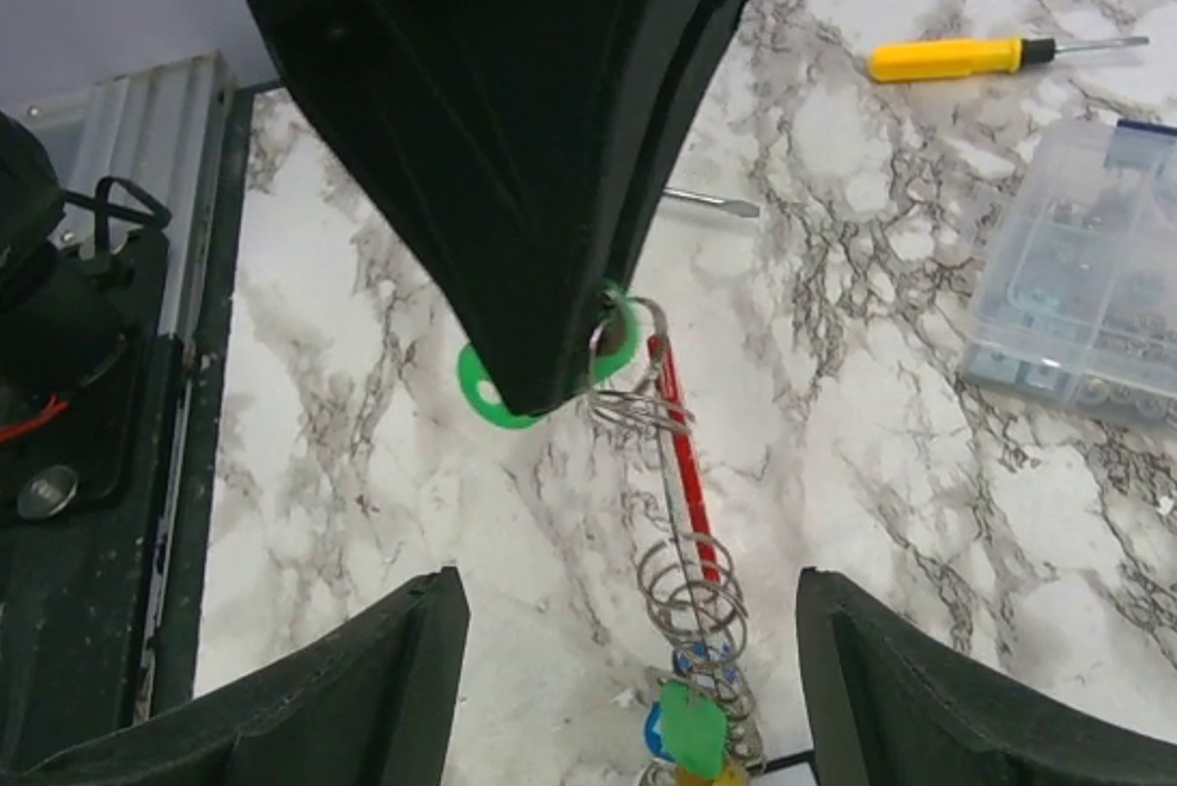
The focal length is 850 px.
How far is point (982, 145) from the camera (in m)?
0.450
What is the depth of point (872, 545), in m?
0.337
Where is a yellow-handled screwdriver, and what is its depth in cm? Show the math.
Pixel: (932, 59)
Edges: (869, 65), (1148, 41)
Apparent span = sqrt((1148 - 869)^2 + (65 - 41)^2) = 280 px
Real span ≈ 15.3 cm
Depth = focal length * real span / apparent span = 850 * 15.3 / 280 = 46.4 cm
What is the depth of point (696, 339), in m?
0.407
